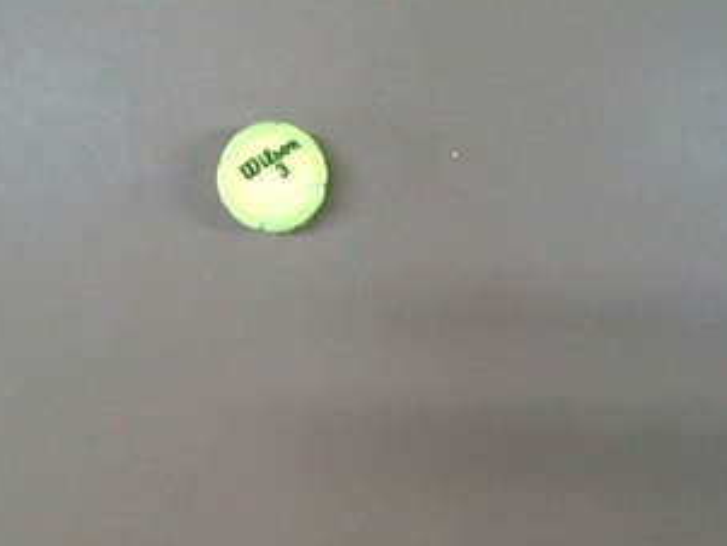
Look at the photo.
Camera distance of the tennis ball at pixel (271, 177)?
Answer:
I'd estimate 0.566 m.
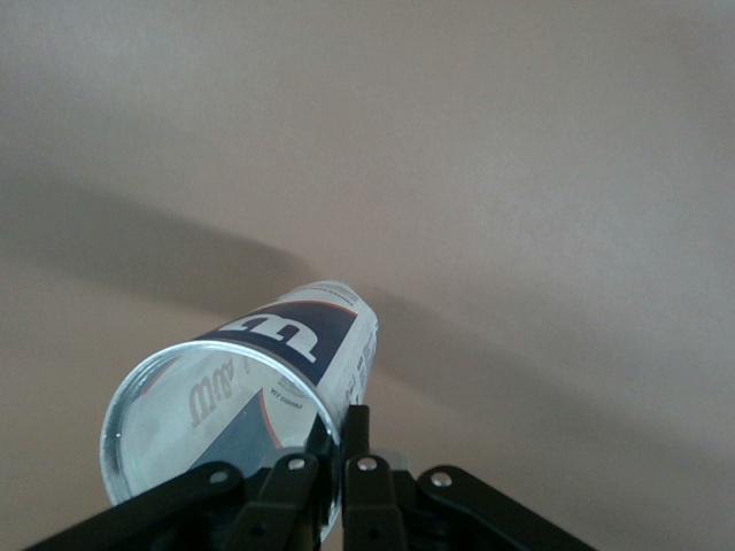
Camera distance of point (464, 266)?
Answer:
I'd estimate 0.421 m.
